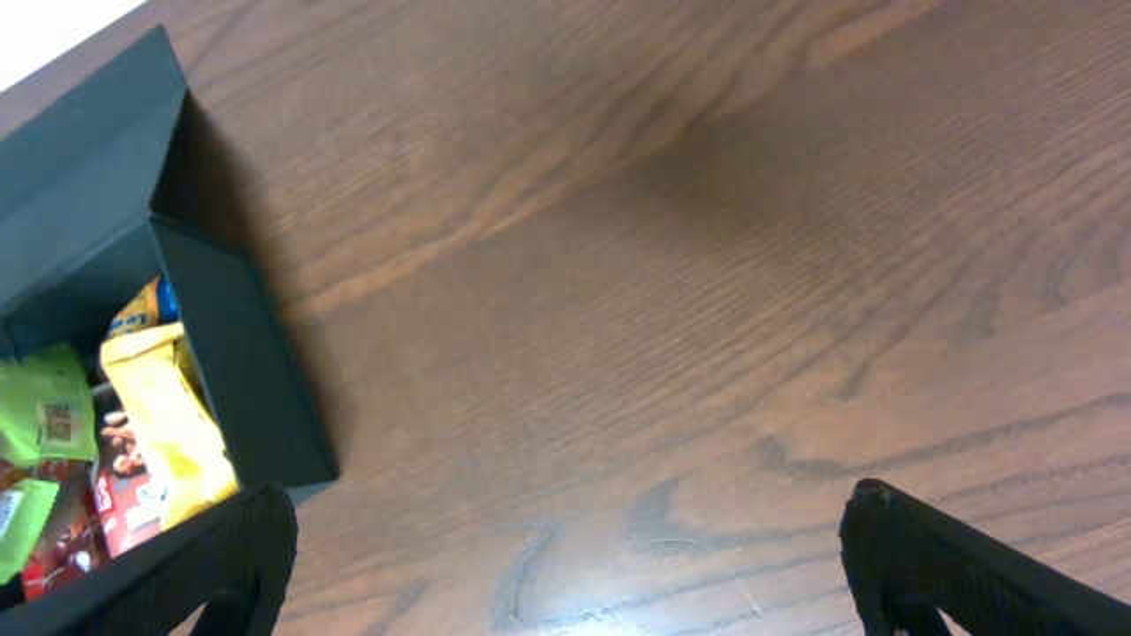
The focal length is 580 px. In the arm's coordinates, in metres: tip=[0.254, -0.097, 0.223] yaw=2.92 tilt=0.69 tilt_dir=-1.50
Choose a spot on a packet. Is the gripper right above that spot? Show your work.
Packet: at (45, 391)
Going straight down, the gripper lands at: (661, 471)
Offset right in the picture ≈ -0.345 m
Offset up in the picture ≈ 0.042 m
Picture right, in the arm's axes = (cos(yaw), sin(yaw)) = (cos(2.92), sin(2.92)) = (-0.976, 0.220)
Picture up, in the arm's axes = (-sin(yaw), cos(yaw)) = (-0.220, -0.976)
Move = offset right × picture right + offset up × picture up = -0.345 × (-0.976, 0.220) + 0.042 × (-0.220, -0.976) = (0.327, -0.117) m
Target = tip + move = (0.254, -0.097) + (0.327, -0.117) = (0.581, -0.214) m
Length of the move = √(0.327² + (-0.117)²) = 0.347 m
Lined up (within 0.02 m)? 0.347 ≥ 0.02, so no
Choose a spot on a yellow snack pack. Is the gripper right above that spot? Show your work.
Yellow snack pack: at (147, 361)
Going straight down, the gripper lands at: (661, 471)
Offset right in the picture ≈ -0.278 m
Offset up in the picture ≈ 0.058 m
Picture right, in the arm's axes = (cos(yaw), sin(yaw)) = (cos(2.92), sin(2.92)) = (-0.976, 0.220)
Picture up, in the arm's axes = (-sin(yaw), cos(yaw)) = (-0.220, -0.976)
Move = offset right × picture right + offset up × picture up = -0.278 × (-0.976, 0.220) + 0.058 × (-0.220, -0.976) = (0.259, -0.118) m
Target = tip + move = (0.254, -0.097) + (0.259, -0.118) = (0.513, -0.215) m
Length of the move = √(0.259² + (-0.118)²) = 0.285 m
Lined up (within 0.02 m)? 0.285 ≥ 0.02, so no
